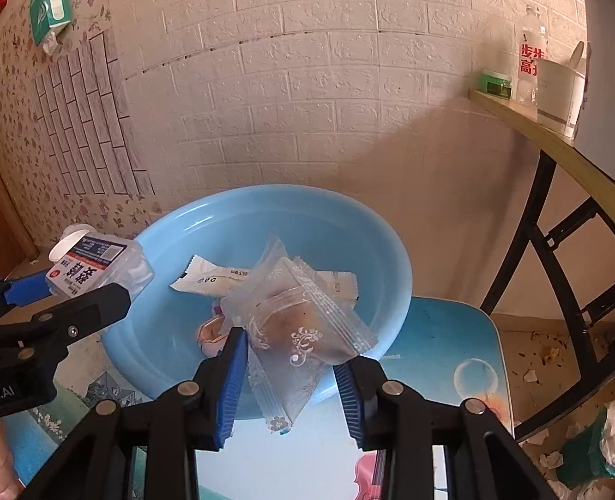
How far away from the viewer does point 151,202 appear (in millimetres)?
861

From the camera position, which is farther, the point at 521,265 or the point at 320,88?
the point at 521,265

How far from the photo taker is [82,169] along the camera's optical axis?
0.833m

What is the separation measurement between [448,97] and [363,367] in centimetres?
59.9

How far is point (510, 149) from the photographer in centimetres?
49.6

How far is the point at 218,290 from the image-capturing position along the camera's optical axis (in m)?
0.254

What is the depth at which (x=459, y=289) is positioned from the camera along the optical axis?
777 mm

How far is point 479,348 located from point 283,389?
0.231 m

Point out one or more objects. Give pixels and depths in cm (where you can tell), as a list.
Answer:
- pastry packet [302, 327]
- table [449, 350]: 24.2 cm

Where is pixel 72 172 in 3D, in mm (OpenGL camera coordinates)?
(-983, 344, -857)

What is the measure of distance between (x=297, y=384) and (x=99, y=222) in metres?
1.303

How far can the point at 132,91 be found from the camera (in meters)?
0.604

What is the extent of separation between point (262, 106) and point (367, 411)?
2.144ft

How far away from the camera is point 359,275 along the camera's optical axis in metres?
0.250

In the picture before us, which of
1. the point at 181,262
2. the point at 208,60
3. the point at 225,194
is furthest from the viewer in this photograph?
the point at 208,60

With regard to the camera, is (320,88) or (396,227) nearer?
(320,88)

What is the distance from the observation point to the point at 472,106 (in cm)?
47.2

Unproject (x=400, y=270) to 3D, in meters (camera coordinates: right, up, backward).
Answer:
(0.067, -0.014, -0.196)
